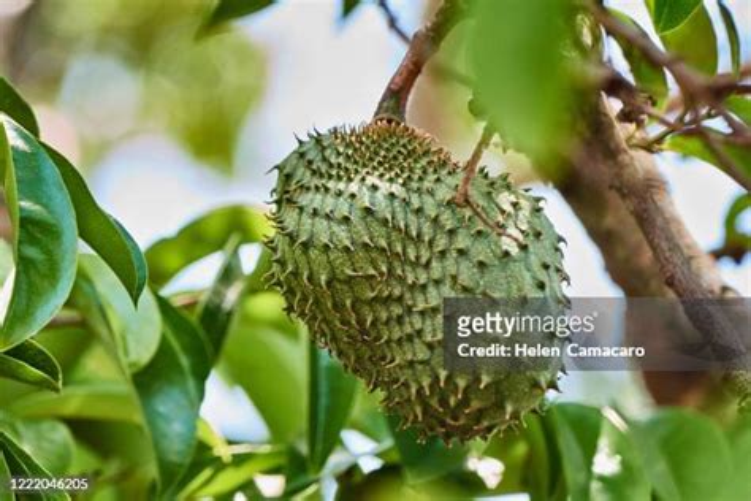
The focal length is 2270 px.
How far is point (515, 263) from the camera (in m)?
1.178
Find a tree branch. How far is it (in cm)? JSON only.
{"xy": [666, 235], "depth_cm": 124.6}
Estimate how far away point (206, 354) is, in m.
1.347
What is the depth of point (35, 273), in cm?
103.7
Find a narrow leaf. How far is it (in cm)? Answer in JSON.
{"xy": [173, 393], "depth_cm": 131.3}
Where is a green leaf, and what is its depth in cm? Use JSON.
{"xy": [103, 230], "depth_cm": 110.2}
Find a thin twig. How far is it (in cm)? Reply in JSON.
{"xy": [472, 165], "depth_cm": 112.1}
